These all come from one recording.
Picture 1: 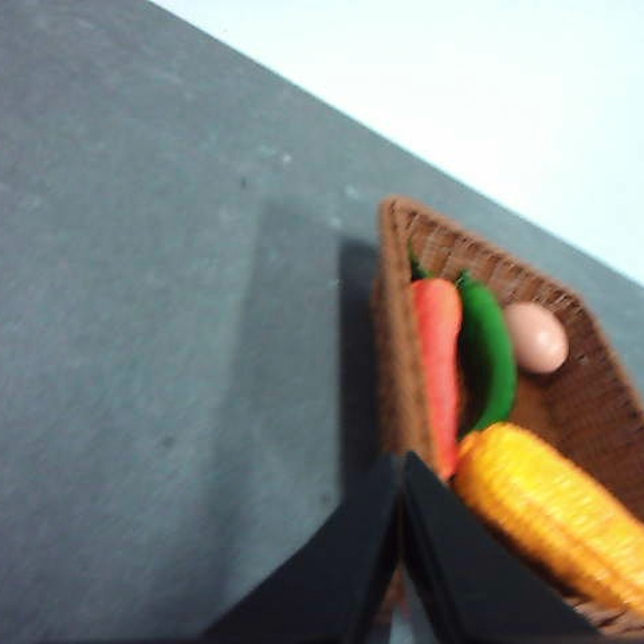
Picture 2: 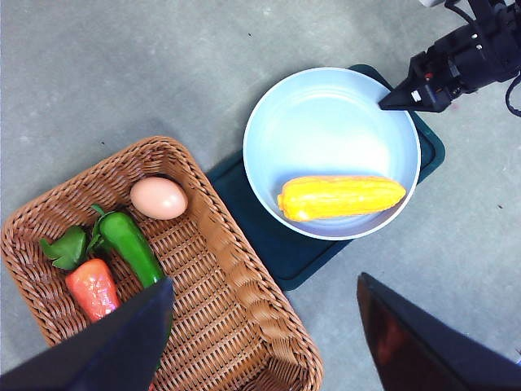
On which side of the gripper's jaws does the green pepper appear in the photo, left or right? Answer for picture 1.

right

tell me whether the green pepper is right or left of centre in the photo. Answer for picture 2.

left

